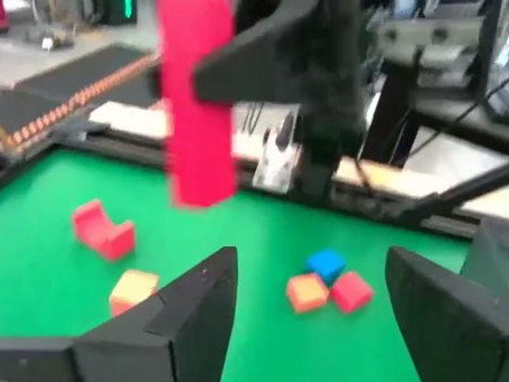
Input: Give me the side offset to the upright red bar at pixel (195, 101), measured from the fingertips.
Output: My estimate is 4 centimeters to the left.
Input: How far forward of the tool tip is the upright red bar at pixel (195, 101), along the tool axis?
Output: 4 centimeters in the pointing direction.
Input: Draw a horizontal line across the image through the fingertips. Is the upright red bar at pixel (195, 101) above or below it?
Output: In the image, the upright red bar at pixel (195, 101) is above the fingertips.
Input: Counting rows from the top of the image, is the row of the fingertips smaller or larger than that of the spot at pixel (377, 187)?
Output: The row number is larger for the fingertips.
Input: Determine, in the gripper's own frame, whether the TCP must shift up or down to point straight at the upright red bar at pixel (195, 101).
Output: Go up.
